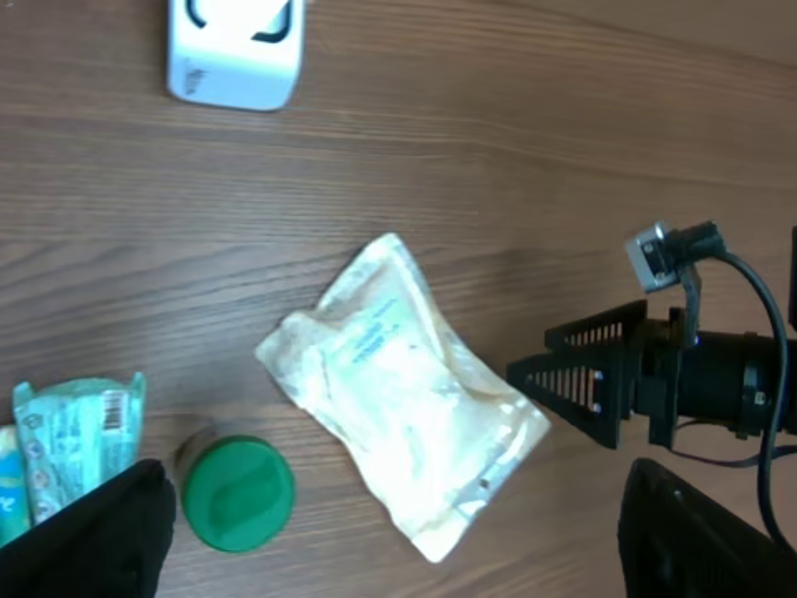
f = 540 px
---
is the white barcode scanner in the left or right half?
left
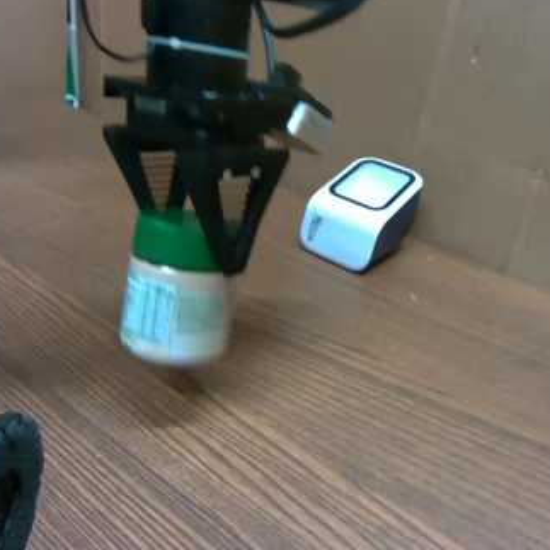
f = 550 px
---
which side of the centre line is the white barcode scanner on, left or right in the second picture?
right
